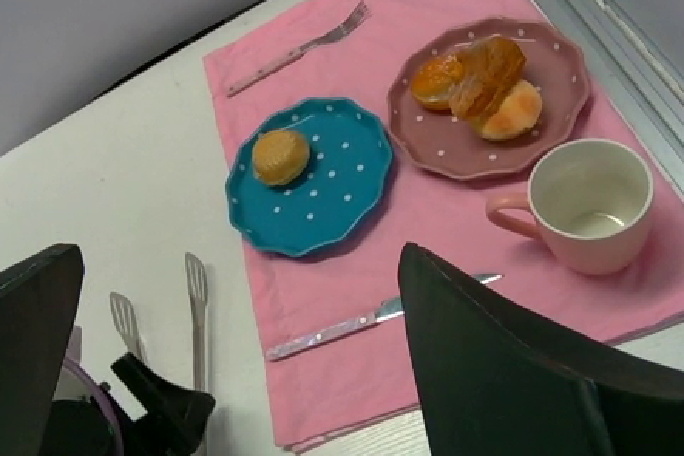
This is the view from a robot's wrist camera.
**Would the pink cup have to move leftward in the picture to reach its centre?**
yes

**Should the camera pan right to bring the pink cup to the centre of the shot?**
yes

